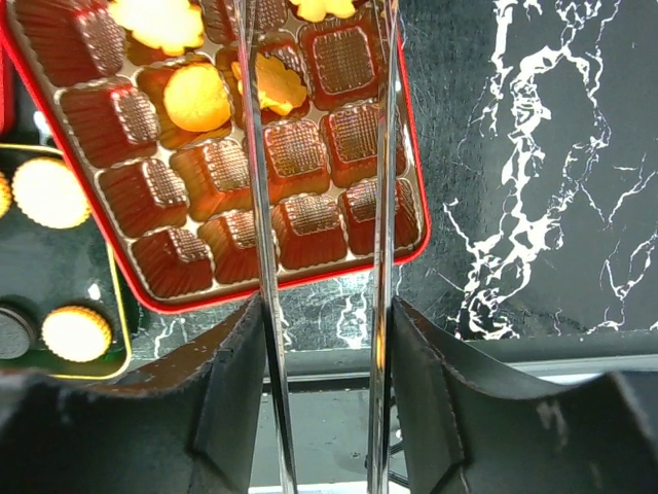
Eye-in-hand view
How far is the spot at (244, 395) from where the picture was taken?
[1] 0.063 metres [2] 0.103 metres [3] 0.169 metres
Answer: [2]
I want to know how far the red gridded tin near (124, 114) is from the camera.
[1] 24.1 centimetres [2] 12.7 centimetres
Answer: [1]
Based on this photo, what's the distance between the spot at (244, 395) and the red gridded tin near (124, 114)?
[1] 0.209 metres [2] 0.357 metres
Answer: [1]
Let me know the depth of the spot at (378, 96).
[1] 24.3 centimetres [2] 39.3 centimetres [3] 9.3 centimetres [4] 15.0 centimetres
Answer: [1]
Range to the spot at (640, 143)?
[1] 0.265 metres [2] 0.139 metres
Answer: [1]
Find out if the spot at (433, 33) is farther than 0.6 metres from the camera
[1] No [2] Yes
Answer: [1]
